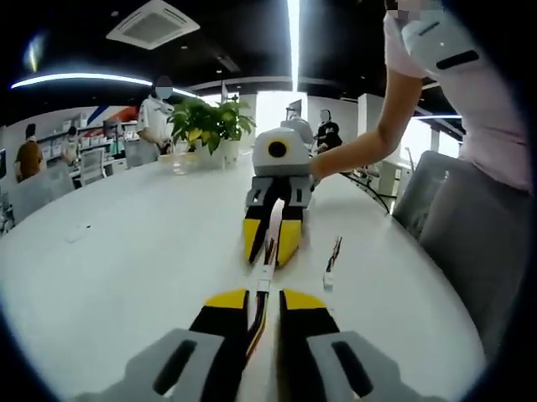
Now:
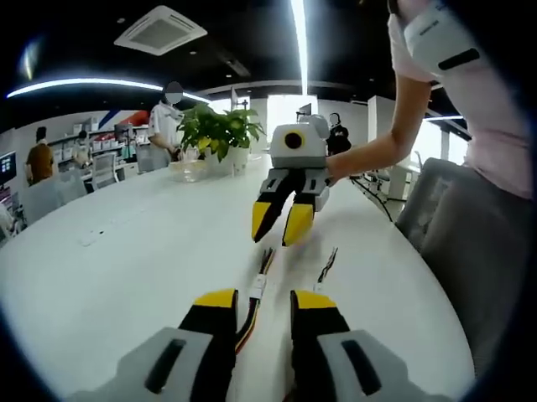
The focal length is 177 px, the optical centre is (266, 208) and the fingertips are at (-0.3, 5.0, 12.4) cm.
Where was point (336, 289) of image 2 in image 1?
[343, 280]
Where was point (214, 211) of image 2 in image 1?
[206, 203]
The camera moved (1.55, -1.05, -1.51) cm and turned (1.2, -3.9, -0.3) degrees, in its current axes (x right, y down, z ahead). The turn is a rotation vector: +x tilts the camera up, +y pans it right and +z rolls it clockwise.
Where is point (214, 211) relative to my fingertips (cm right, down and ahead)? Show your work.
Same point in image 1: (206, 203)
Lens distortion: small
Corrected for the turn = (206, 203) rotated by (-1.2, 3.9, 0.3) degrees = (219, 206)
Shift in x = 219 - 214 = 5 px, too small to triangulate
Estimated depth ~ 36.3 cm
Right of the camera ~ -11.1 cm
Down from the camera ~ 0.6 cm
From the fingertips = (right, down, depth) - fingertips = (-11.1, 0.6, 36.3) - (-0.3, 5.0, 12.4) = (-10.8, -4.4, 23.9) cm
Is that point where the fingertips would close? no
